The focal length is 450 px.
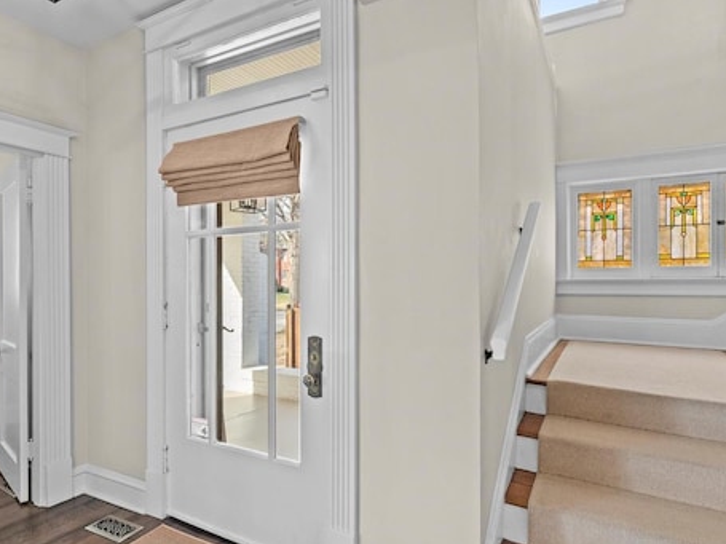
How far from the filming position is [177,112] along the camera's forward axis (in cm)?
231

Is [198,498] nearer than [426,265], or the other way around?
[426,265]

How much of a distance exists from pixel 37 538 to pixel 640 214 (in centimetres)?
454

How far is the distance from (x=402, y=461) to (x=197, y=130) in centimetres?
181

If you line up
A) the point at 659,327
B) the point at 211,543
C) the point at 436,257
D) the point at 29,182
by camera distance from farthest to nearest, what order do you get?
the point at 659,327, the point at 29,182, the point at 211,543, the point at 436,257

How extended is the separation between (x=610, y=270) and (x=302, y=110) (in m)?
3.14

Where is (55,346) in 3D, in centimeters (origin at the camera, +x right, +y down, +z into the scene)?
(-172, 42, 254)

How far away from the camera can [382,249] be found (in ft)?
5.64

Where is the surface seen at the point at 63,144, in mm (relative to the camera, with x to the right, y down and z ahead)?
(-1684, -716, 2566)

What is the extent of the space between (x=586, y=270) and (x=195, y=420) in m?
3.37

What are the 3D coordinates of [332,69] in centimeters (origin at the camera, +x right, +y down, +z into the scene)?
(-12, -81, 182)

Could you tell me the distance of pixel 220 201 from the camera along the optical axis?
6.84 ft

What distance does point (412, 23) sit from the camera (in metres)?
1.64

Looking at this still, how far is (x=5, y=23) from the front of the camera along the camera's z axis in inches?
93.0

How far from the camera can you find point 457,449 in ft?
5.08

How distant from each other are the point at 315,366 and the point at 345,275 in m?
0.40

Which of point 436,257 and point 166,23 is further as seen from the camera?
point 166,23

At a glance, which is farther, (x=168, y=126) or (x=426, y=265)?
(x=168, y=126)

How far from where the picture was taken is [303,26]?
204cm

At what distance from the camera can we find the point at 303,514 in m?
1.90

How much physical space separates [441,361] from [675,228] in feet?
10.4

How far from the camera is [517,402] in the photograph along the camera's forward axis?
7.12 ft

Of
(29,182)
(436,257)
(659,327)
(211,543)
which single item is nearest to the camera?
(436,257)
